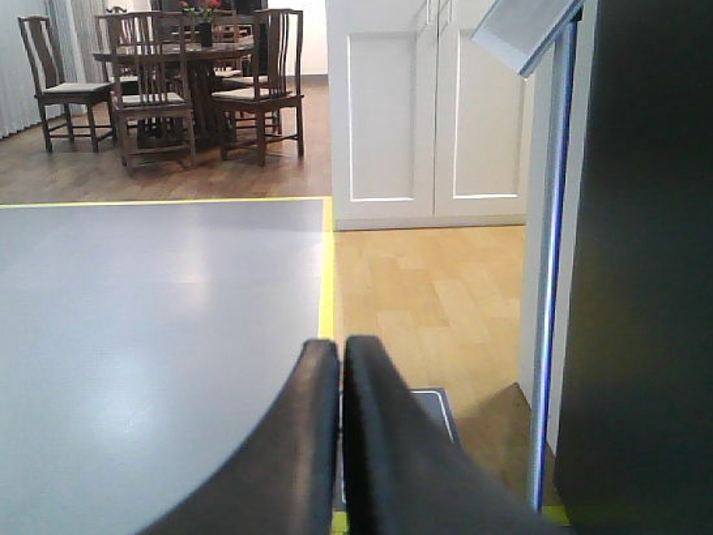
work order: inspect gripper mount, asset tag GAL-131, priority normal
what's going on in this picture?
a dark gripper points out over a smooth grey surface with yellow edging, with white cabinets and a wooden dining set in the room beyond.

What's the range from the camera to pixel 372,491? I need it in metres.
0.08m

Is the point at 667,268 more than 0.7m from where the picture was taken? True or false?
true

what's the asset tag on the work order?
GAL-131

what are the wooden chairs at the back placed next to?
they're around a dark round table.

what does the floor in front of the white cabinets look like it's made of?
light wood or wood-look planks

